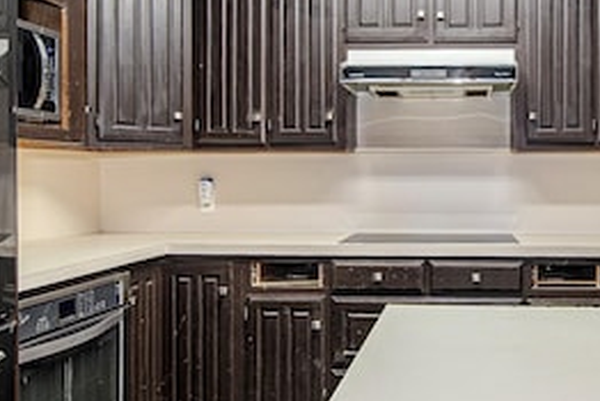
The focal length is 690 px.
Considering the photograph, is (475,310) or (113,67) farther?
(113,67)

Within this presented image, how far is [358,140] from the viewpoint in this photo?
3571 mm

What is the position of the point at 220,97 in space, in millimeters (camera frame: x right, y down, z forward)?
(-348, -498, 3455)

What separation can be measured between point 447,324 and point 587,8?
2.23 meters

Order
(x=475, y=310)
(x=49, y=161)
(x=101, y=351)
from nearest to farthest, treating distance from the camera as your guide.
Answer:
1. (x=475, y=310)
2. (x=101, y=351)
3. (x=49, y=161)

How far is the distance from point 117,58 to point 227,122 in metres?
0.54

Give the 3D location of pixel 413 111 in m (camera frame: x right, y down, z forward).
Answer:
(0.59, -0.46, 3.49)

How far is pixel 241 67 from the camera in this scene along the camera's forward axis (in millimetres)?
3428

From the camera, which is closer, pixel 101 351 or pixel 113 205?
pixel 101 351

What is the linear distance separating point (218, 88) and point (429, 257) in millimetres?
1305

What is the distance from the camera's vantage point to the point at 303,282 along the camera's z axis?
125 inches

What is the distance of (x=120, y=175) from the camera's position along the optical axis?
389cm

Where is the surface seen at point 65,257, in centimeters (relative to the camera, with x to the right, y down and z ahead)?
(-82, 20, 282)

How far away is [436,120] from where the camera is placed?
347 centimetres

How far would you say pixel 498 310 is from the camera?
155cm

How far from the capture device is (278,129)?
134 inches

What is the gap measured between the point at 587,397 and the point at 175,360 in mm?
2569

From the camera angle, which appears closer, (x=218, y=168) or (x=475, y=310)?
(x=475, y=310)

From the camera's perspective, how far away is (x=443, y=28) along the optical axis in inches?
126

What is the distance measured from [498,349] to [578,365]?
0.17 metres

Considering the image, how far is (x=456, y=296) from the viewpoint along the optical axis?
9.73ft

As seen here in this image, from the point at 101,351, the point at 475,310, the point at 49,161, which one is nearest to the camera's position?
the point at 475,310

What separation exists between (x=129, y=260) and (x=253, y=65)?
1.07 meters
